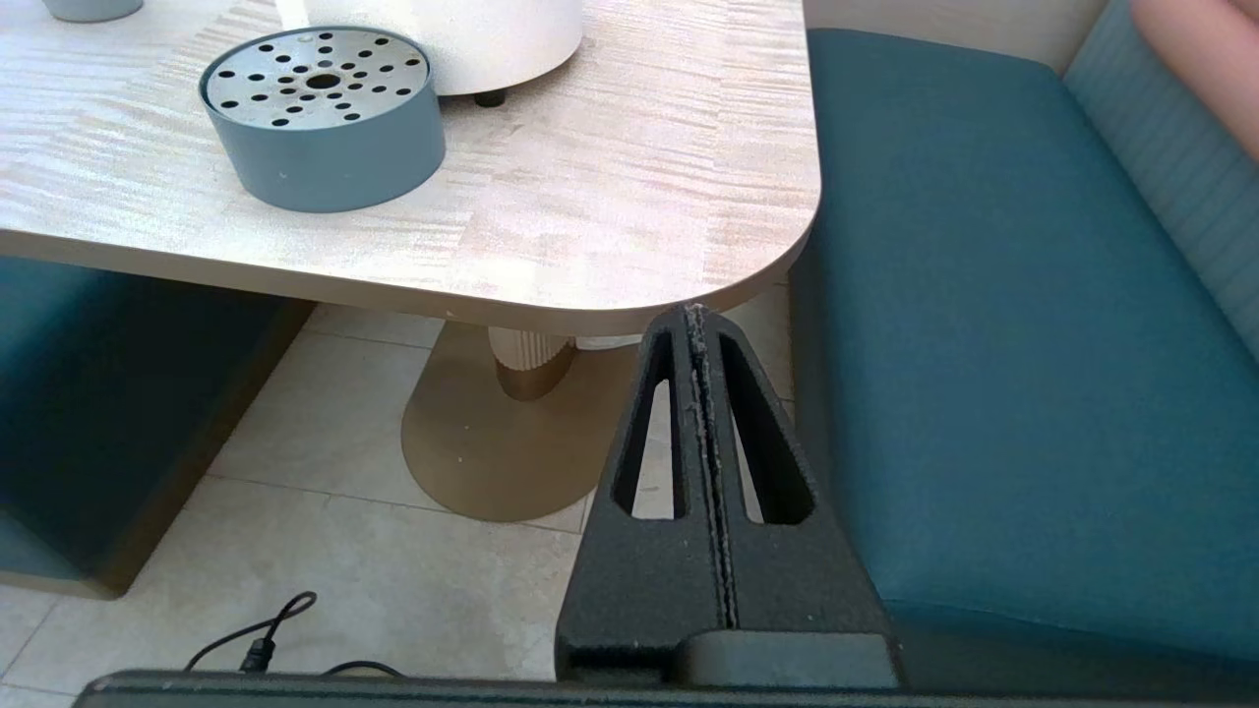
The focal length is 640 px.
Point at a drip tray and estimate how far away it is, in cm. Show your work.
Position in the image: (321, 116)
Opposite edges: (221, 141), (436, 95)
Size in the image = sqrt((436 - 221)^2 + (141 - 95)^2) = 220 px
Actual size ≈ 11.9 cm
Depth = focal length * actual size / size in the image = 640 * 11.9 / 220 = 34.6 cm
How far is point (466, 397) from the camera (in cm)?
103.9
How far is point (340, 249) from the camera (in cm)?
36.4
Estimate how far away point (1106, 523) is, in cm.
53.6
